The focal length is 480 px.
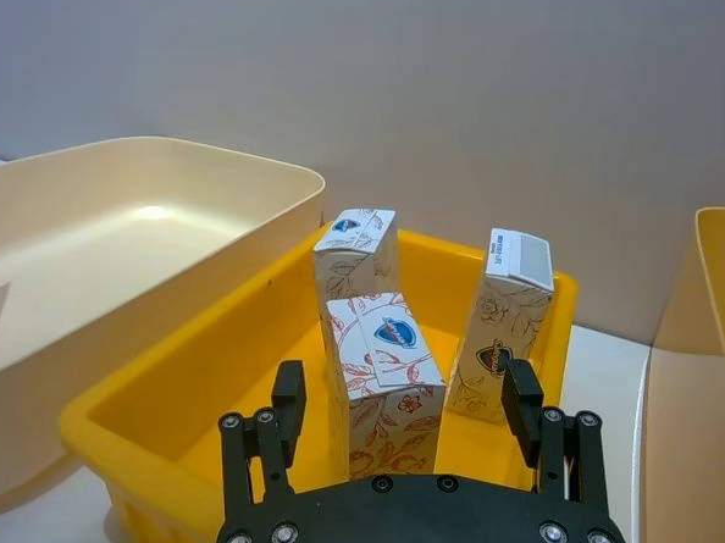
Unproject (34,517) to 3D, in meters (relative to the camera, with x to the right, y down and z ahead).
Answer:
(-0.152, 0.115, 0.223)

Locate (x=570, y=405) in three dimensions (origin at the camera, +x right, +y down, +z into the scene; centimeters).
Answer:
(13.7, 8.9, 31.0)

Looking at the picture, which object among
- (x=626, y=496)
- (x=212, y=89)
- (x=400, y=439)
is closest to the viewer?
(x=400, y=439)

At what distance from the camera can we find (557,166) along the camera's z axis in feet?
1.153

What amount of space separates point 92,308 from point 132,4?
294mm

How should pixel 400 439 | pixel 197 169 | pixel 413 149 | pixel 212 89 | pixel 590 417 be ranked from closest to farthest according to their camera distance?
1. pixel 590 417
2. pixel 400 439
3. pixel 413 149
4. pixel 212 89
5. pixel 197 169

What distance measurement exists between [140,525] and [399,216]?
305mm

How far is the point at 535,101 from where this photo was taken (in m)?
0.339

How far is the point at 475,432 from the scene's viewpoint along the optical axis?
0.278 m

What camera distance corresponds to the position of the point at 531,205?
37.2cm

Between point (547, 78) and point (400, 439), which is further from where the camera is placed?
point (547, 78)

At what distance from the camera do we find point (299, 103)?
42.5 cm

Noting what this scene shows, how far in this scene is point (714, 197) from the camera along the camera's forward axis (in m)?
0.315

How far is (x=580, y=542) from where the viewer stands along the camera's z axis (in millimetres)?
104

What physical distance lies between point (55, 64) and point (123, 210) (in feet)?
0.640

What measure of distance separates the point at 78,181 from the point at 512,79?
40.0cm

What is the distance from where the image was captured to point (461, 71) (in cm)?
35.3

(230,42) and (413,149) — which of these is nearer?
(413,149)

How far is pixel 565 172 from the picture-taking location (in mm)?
351

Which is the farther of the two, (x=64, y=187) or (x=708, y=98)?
(x=64, y=187)

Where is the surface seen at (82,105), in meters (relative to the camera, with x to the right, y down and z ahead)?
(-0.318, -0.189, 0.551)

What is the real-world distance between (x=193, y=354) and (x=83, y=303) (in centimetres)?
19.5
